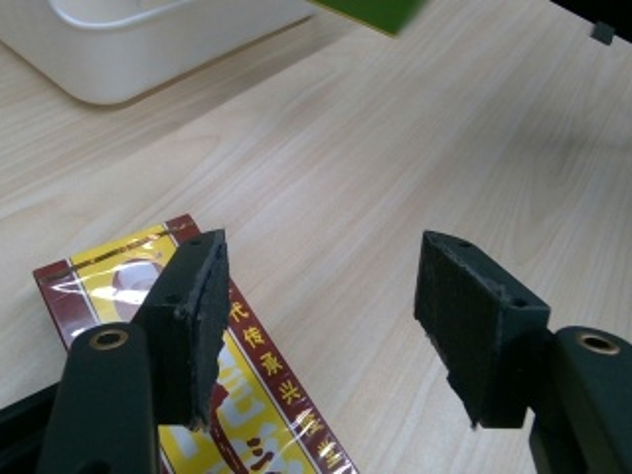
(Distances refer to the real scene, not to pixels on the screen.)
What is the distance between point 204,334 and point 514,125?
0.31m

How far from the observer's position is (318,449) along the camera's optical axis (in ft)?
0.43

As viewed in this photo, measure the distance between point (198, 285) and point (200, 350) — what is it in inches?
0.47

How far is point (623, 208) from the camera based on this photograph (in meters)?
0.30

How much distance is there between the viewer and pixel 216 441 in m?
0.12

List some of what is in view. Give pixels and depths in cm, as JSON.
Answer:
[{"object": "snack box", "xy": [263, 394], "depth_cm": 13.7}]

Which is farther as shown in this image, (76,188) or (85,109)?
(85,109)

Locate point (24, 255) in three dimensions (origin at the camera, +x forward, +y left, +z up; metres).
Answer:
(0.164, 0.117, -0.008)

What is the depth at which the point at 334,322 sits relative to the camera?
18.8 cm

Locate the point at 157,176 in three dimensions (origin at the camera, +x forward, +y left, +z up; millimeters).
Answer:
(204, 78, 29)

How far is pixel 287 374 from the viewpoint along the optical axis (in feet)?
0.47

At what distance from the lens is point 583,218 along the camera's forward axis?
0.28 meters

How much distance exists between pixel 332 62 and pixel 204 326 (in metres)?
0.27

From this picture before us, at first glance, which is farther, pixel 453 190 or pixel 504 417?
pixel 453 190

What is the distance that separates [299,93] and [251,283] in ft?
0.47

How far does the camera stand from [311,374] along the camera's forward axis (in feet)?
0.56

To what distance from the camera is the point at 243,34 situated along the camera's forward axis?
0.872 feet
